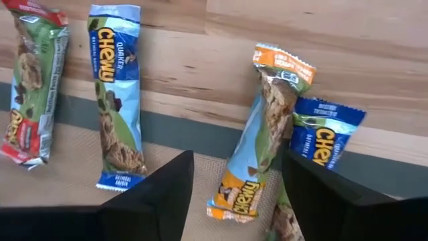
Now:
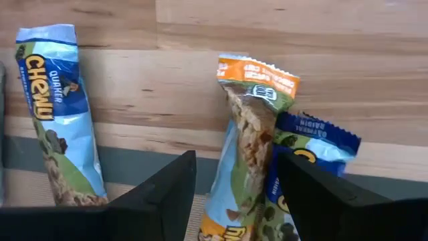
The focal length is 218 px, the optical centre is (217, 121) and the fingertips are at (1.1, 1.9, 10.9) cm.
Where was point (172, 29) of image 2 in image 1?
[218, 18]
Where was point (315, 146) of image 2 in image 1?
[330, 124]
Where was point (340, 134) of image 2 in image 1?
[348, 112]
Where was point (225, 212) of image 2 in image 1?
[246, 168]
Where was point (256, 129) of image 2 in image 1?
[280, 103]
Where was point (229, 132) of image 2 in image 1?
[255, 107]
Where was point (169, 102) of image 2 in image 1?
[207, 78]
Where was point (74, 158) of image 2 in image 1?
[125, 116]
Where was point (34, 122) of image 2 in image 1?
[96, 83]
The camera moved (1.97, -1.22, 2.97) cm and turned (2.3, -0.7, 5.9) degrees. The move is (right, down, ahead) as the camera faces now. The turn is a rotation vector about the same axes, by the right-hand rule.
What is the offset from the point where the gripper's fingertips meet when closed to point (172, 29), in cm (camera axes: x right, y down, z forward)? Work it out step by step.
Match in image 1: (218, 18)
Lens distortion: small
Without the rotation = (218, 18) rotated by (-2.3, 0.7, -5.9) degrees = (211, 29)
Parallax in x = 211 - 172 = 39 px
Pixels from centre = 211 - 217 = -6 px
Depth = (focal length * move right - pixels from centre * move ahead) / parallax = (218 * 1.97 - (-6) * 2.97) / 39 = (429.46 - (-17.82)) / 39 = 447.28 / 39 = 11.5 cm
Right of the camera = (x - centre x) * depth / focal length = (172 - 217) * 11.5 / 218 = -2.4 cm
Down from the camera = (y - centre y) * depth / focal length = (29 - 121) * 11.5 / 218 = -4.9 cm
From the fingertips = (right, down, depth) - fingertips = (-2.4, -4.9, 11.5) - (1.1, 1.9, 10.9) = (-3.5, -6.8, 0.6) cm
Between the fingers? no
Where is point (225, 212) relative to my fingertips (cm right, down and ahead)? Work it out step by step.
Match in image 1: (246, 168)
Lens distortion: small
Without the rotation = (246, 168) rotated by (-2.3, 0.7, -5.9) degrees = (254, 174)
Parallax in y = 174 - 212 = -38 px
Pixels from centre = 174 - 121 = 53 px
Depth = (focal length * move down - pixels from centre * move ahead) / parallax = (218 * (-1.22) - 53 * 2.97) / (-38) = (-265.96 - 157.41) / (-38) = -423.37 / (-38) = 11.1 cm
Right of the camera = (x - centre x) * depth / focal length = (225 - 217) * 11.1 / 218 = 0.4 cm
Down from the camera = (y - centre y) * depth / focal length = (212 - 121) * 11.1 / 218 = 4.6 cm
From the fingertips = (right, down, depth) - fingertips = (0.4, 4.6, 11.1) - (1.1, 1.9, 10.9) = (-0.7, 2.7, 0.2) cm
Between the fingers? no
